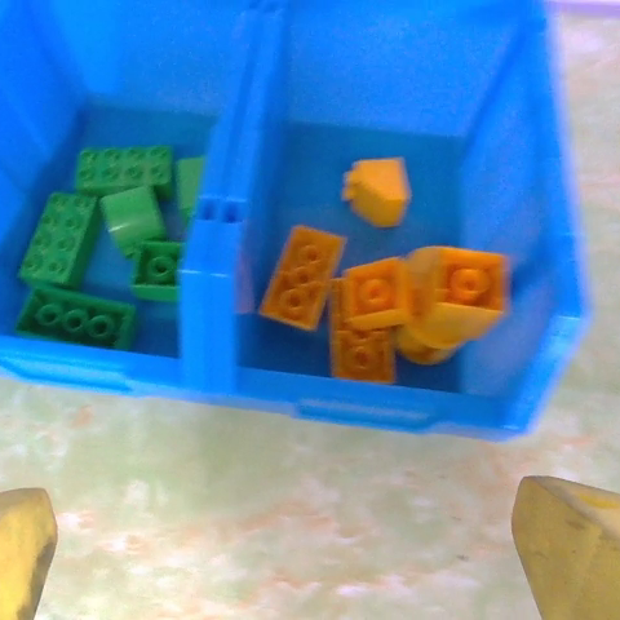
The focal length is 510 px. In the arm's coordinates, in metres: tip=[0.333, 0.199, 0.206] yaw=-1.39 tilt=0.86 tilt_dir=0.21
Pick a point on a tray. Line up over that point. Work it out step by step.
Tray: at (399, 411)
Where the gripper would land: (295, 529)
Offset right in the picture: about 0.053 m
Offset up in the picture: about 0.050 m
Picture right, in the arm's axes = (cos(yaw), sin(yaw)) = (cos(-1.39), sin(-1.39)) = (0.180, -0.984)
Picture up, in the arm's axes = (-sin(yaw), cos(yaw)) = (0.984, 0.180)
Move = offset right * picture right + offset up * picture up = 0.053 * (0.180, -0.984) + 0.050 * (0.984, 0.180) = (0.059, -0.043) m
Goal = tip + move = (0.333, 0.199) + (0.059, -0.043) = (0.392, 0.156) m
Distance to move = sqrt(0.059^2 + (-0.043)^2) = 0.073 m
Lined up before moving (within 0.02 m)? 0.073 >= 0.02, so no
